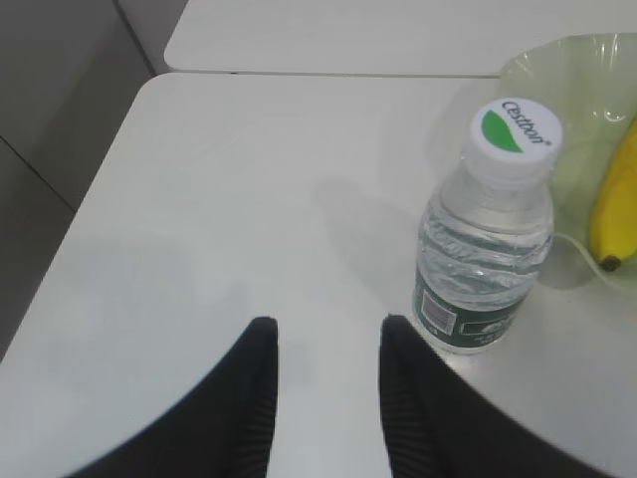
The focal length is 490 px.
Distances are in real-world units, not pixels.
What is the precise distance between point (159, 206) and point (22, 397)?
16.3 centimetres

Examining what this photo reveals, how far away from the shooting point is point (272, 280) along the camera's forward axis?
351 millimetres

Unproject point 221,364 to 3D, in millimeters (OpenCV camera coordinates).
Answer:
(-18, 27, 92)

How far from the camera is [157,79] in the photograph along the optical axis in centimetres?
49.2

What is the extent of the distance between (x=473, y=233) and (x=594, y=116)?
25.8cm

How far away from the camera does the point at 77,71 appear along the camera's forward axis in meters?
1.105

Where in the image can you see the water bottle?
(487, 234)

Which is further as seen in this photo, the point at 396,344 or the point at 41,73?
the point at 41,73

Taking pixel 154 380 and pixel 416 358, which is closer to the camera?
pixel 416 358

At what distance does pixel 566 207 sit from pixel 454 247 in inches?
7.29

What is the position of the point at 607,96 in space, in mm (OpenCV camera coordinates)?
(225, -99, 385)

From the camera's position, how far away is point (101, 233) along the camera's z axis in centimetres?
39.2

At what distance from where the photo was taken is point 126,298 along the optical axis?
1.170ft

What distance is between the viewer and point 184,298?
351 mm

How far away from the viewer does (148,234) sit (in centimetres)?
38.6

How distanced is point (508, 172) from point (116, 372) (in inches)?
10.98

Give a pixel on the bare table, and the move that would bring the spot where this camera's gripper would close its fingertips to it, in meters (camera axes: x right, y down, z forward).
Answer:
[250, 199], offset (-0.058, -0.054, 0.274)

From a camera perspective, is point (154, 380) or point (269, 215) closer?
point (154, 380)

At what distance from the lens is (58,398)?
321 mm
